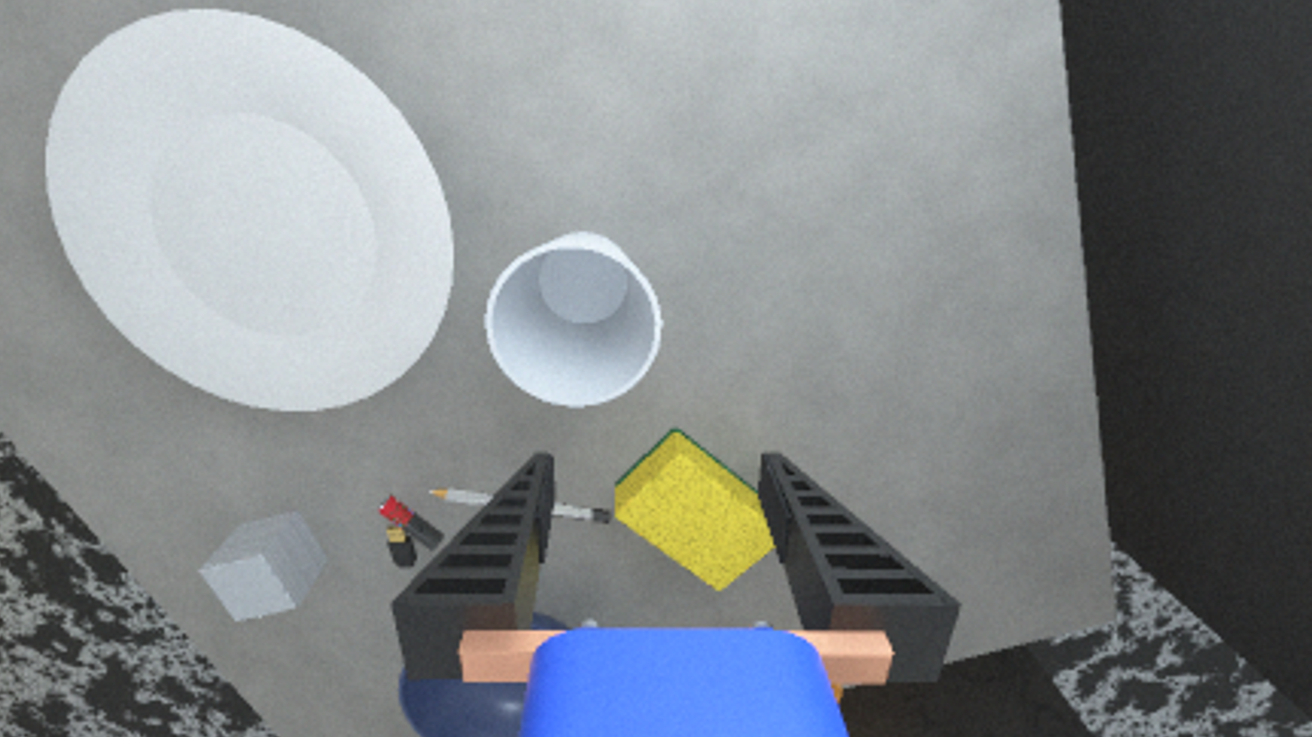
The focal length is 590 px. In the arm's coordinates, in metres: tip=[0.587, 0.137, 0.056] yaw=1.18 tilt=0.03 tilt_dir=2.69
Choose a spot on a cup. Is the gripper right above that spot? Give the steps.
Cup: pixel (573, 321)
Where the gripper would land: (640, 311)
Error right in the picture ~ -0.041 m
Error up in the picture ~ -0.022 m
Picture right, in the arm's axes = (cos(yaw), sin(yaw)) = (cos(1.18), sin(1.18)) = (0.381, 0.925)
Picture up, in the arm's axes = (-sin(yaw), cos(yaw)) = (-0.925, 0.381)
Move = error right * picture right + error up * picture up = -0.041 * (0.381, 0.925) + (-0.022) * (-0.925, 0.381) = (0.005, -0.046) m
New position = tip + move = (0.587, 0.137) + (0.005, -0.046) = (0.592, 0.091) m
Distance to move = sqrt(0.005**2 + (-0.046)**2) = 0.046 m
Lined up (within 0.02 m)? 0.046 >= 0.02, so no
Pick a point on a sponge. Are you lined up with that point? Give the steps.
Sponge: pixel (692, 510)
Where the gripper would land: (640, 311)
Error right in the picture ~ 0.036 m
Error up in the picture ~ -0.142 m
Picture right, in the arm's axes = (cos(yaw), sin(yaw)) = (cos(1.18), sin(1.18)) = (0.381, 0.925)
Picture up, in the arm's axes = (-sin(yaw), cos(yaw)) = (-0.925, 0.381)
Move = error right * picture right + error up * picture up = 0.036 * (0.381, 0.925) + (-0.142) * (-0.925, 0.381) = (0.145, -0.021) m
New position = tip + move = (0.587, 0.137) + (0.145, -0.021) = (0.732, 0.116) m
Distance to move = sqrt(0.145**2 + (-0.021)**2) = 0.147 m
Lined up (within 0.02 m)? 0.147 >= 0.02, so no
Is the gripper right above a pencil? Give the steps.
Pencil: pixel (561, 510)
Where the gripper would land: (640, 311)
Error right in the picture ~ -0.054 m
Error up in the picture ~ -0.165 m
Picture right, in the arm's axes = (cos(yaw), sin(yaw)) = (cos(1.18), sin(1.18)) = (0.381, 0.925)
Picture up, in the arm's axes = (-sin(yaw), cos(yaw)) = (-0.925, 0.381)
Move = error right * picture right + error up * picture up = -0.054 * (0.381, 0.925) + (-0.165) * (-0.925, 0.381) = (0.132, -0.113) m
New position = tip + move = (0.587, 0.137) + (0.132, -0.113) = (0.719, 0.024) m
Distance to move = sqrt(0.132**2 + (-0.113)**2) = 0.174 m
Lined up (within 0.02 m)? 0.174 >= 0.02, so no
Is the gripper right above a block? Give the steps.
Block: pixel (266, 567)
Where the gripper would land: (640, 311)
Error right in the picture ~ -0.250 m
Error up in the picture ~ -0.181 m
Picture right, in the arm's axes = (cos(yaw), sin(yaw)) = (cos(1.18), sin(1.18)) = (0.381, 0.925)
Picture up, in the arm's axes = (-sin(yaw), cos(yaw)) = (-0.925, 0.381)
Move = error right * picture right + error up * picture up = -0.250 * (0.381, 0.925) + (-0.181) * (-0.925, 0.381) = (0.072, -0.300) m
New position = tip + move = (0.587, 0.137) + (0.072, -0.300) = (0.659, -0.163) m
Distance to move = sqrt(0.072**2 + (-0.300)**2) = 0.309 m
Lined up (within 0.02 m)? 0.309 >= 0.02, so no
